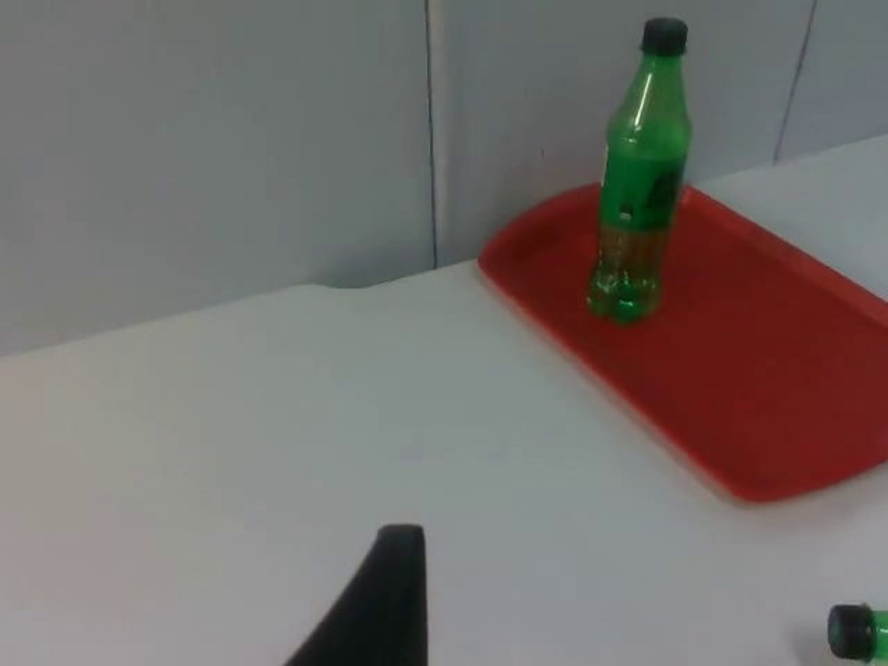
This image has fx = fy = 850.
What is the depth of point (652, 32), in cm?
57.9
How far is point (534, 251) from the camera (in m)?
0.795
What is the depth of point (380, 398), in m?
0.656
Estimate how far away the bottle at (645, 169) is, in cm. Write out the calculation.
True span ≈ 5.7 cm
Edge pixels: (607, 162), (683, 177)
Apparent span = √((683 − 607)² + (177 − 162)²) = 77 px
Distance from the camera = focal length × true span / apparent span = 850 × 5.7 / 77 = 62.9 cm
